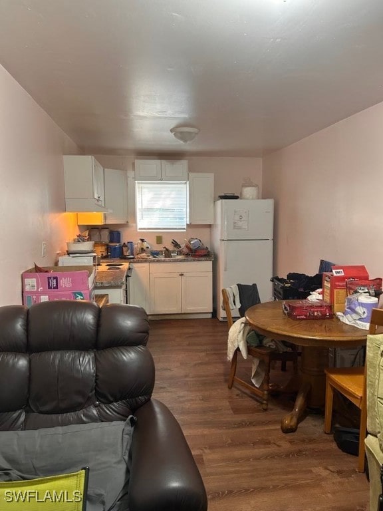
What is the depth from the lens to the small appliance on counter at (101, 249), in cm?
503.5
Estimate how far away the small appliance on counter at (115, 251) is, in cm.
500.0
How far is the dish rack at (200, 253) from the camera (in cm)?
500.8
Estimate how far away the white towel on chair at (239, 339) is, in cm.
273.8
